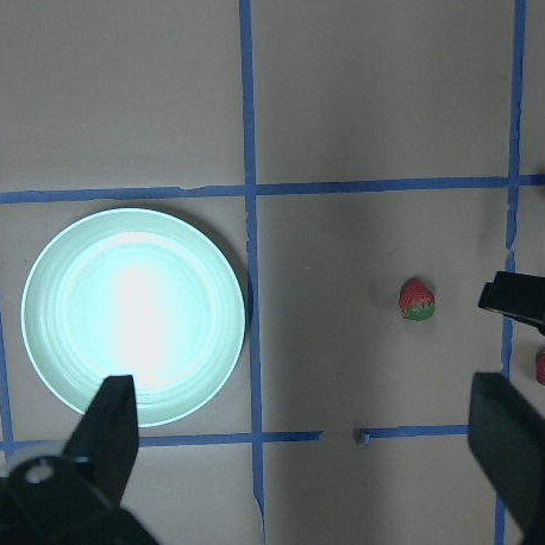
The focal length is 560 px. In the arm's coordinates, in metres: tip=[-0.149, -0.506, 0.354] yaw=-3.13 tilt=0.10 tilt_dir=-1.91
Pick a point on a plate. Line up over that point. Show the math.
Plate: at (131, 294)
Where the gripper would land: (270, 257)
Offset right in the image ≈ -0.125 m
Offset up in the image ≈ -0.031 m
Image right, in the arm's axes = (cos(yaw), sin(yaw)) = (cos(-3.13), sin(-3.13)) = (-1.000, -0.012)
Image up, in the arm's axes = (-sin(yaw), cos(yaw)) = (0.012, -1.000)
Move = offset right * image right + offset up * image up = -0.125 * (-1.000, -0.012) + (-0.031) * (0.012, -1.000) = (0.125, 0.033) m
Goal = tip + move = (-0.149, -0.506) + (0.125, 0.033) = (-0.024, -0.473) m
Length of the move = sqrt(0.125^2 + 0.033^2) = 0.129 m
Lined up to begin with (within 0.02 m)? 0.129 >= 0.02, so no
